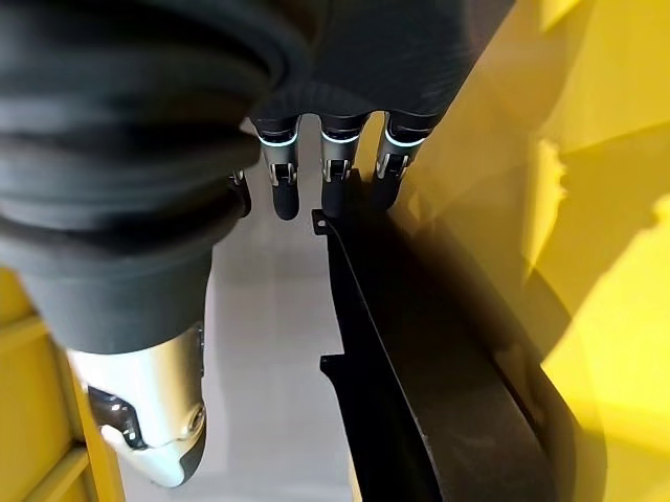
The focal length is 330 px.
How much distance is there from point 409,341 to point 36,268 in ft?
0.388

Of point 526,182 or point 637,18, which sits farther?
point 526,182

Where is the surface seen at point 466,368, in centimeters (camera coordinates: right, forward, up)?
(5.4, 12.2, -3.8)

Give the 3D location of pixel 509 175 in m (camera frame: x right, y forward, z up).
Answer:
(0.070, 0.121, 0.033)

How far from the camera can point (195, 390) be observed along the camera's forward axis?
3.23 inches

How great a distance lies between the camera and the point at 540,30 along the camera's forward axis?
0.099 meters

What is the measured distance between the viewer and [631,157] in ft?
0.263

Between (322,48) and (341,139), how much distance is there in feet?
0.249

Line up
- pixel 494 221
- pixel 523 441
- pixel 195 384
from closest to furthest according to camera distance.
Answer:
pixel 195 384
pixel 523 441
pixel 494 221

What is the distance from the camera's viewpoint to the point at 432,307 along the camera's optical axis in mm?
147

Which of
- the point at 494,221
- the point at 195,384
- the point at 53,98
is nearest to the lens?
the point at 53,98

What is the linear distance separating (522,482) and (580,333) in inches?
1.86

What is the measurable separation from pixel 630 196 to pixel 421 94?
5.8cm

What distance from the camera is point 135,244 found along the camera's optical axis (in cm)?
5.1

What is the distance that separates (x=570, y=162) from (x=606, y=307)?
43 mm

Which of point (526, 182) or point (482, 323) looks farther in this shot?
point (482, 323)

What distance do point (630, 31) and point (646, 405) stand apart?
0.304 feet

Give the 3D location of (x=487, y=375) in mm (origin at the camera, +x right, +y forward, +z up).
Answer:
(61, 119, -40)

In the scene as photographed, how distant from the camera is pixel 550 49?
0.097 m

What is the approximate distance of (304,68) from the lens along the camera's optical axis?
0.193 feet

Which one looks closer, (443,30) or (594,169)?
(443,30)

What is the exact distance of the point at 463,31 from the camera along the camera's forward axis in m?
0.062

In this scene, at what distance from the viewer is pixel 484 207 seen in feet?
0.450
